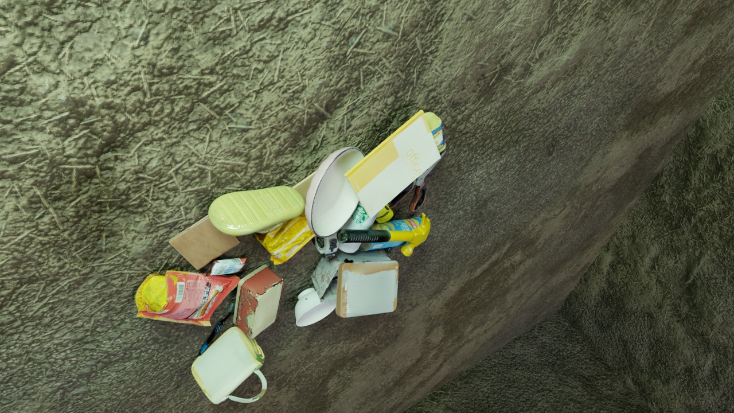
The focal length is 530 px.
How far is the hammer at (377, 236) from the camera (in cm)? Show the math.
Opposite edges: (338, 244), (430, 225)
Actual span parallel to the image plane ≈ 21.9 cm
Apparent span = √((430 - 338)² + (244 - 225)²) = 94 px
Distance = focal length · actual span / apparent span = 530 · 21.9 / 94 = 123.5 cm
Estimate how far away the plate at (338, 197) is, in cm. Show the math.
Opposite edges: (338, 149), (327, 236)
Actual span parallel to the image plane ≈ 17.5 cm
Apparent span = √((338 - 327)² + (236 - 149)²) = 88 px
Distance = focal length · actual span / apparent span = 530 · 17.5 / 88 = 105.4 cm
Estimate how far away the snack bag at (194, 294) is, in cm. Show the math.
Opposite edges: (137, 316), (239, 279)
Actual span parallel to the image plane ≈ 21.9 cm
Apparent span = √((239 - 137)² + (316 - 279)²) = 109 px
Distance = focal length · actual span / apparent span = 530 · 21.9 / 109 = 106.5 cm
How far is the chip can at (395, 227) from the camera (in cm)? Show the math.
Opposite edges: (361, 250), (422, 219)
Actual span parallel to the image plane ≈ 17.5 cm
Apparent span = √((422 - 361)² + (250 - 219)²) = 68 px
Distance = focal length · actual span / apparent span = 530 · 17.5 / 68 = 136.4 cm
